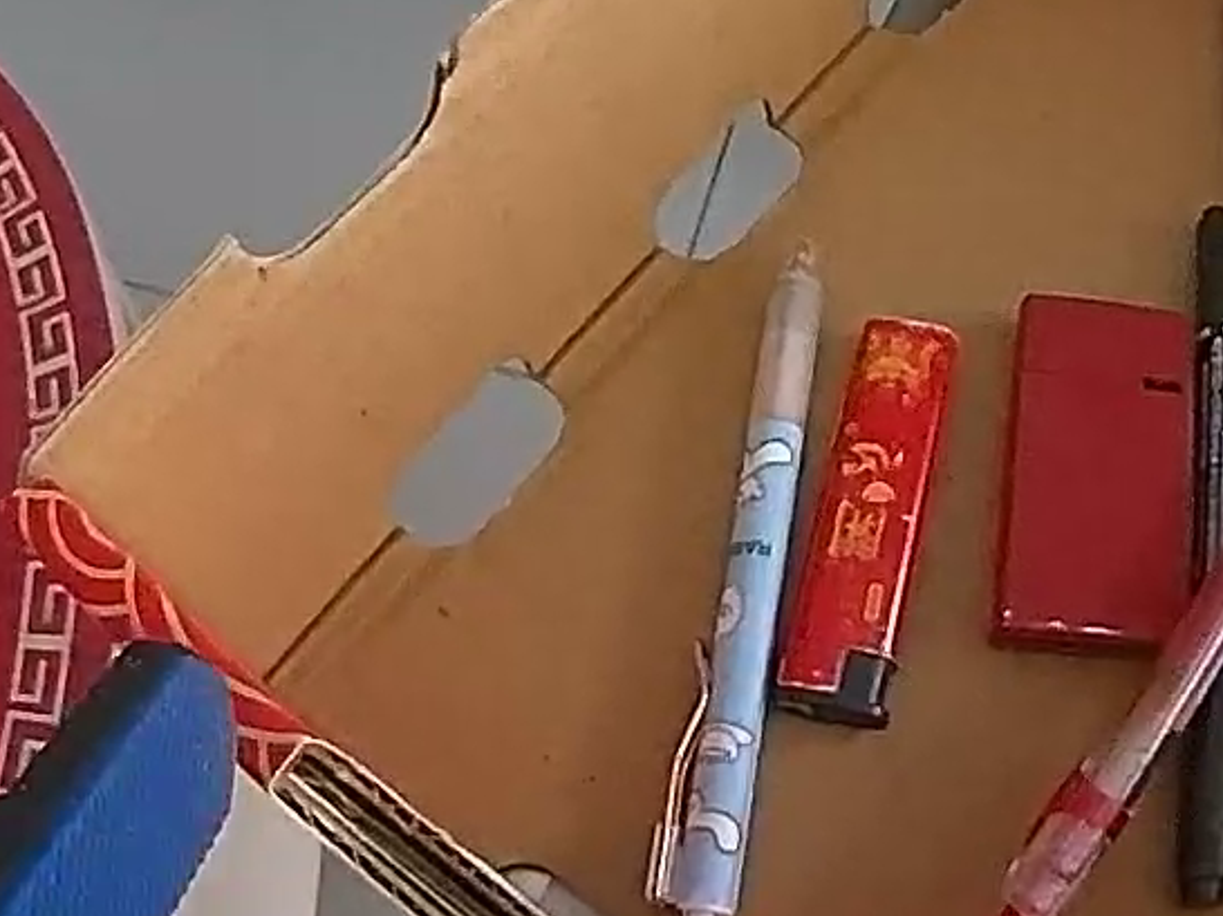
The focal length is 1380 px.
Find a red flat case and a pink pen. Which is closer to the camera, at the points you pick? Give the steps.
Red flat case: pixel (1094, 471), depth ≈ 23.8 cm
Pink pen: pixel (1201, 661), depth ≈ 21.1 cm
Comparison: 21.1 < 23.8
Closer to the camera: pink pen
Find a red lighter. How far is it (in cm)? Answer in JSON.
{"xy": [870, 527], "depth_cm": 23.2}
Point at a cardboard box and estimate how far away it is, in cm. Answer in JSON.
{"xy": [619, 169], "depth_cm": 24.7}
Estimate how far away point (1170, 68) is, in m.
0.30
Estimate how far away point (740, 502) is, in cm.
23.6
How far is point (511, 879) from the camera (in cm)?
20.2
